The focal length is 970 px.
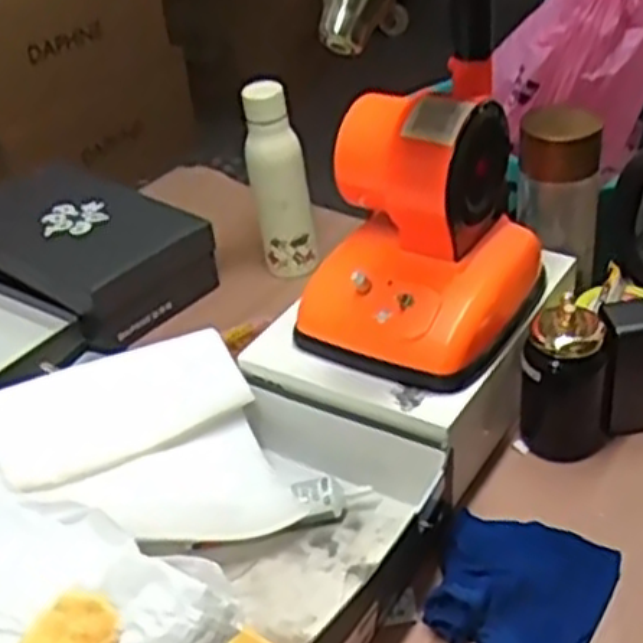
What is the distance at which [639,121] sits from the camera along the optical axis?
3.906ft

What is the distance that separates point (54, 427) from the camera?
0.859 metres

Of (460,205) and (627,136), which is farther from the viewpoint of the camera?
(627,136)

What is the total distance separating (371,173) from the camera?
0.876 metres

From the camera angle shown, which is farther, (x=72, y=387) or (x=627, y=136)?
(x=627, y=136)

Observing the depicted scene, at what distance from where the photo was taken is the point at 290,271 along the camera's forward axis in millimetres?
1204

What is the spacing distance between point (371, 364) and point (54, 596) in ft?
1.121

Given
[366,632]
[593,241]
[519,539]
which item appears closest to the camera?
[366,632]

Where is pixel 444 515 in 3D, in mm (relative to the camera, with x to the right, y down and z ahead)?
(107, 169, 833)

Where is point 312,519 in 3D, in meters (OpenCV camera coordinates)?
(-0.008, 0.178, 0.869)

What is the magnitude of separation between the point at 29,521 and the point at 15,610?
67mm

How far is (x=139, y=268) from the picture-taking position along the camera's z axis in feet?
3.685

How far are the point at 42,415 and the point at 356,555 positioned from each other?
300mm

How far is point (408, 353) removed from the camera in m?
0.848

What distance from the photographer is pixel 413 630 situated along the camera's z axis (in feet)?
2.567

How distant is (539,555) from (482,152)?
0.355 m

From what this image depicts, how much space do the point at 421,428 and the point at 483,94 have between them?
11.83 inches

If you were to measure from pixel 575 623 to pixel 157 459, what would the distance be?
0.384 metres

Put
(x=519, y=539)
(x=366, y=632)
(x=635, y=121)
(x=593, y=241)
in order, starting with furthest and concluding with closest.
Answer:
(x=635, y=121) → (x=593, y=241) → (x=519, y=539) → (x=366, y=632)

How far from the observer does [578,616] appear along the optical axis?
76.1 centimetres

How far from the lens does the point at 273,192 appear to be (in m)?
1.150

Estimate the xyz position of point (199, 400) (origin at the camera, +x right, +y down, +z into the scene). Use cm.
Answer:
(-11.2, 7.3, 90.3)
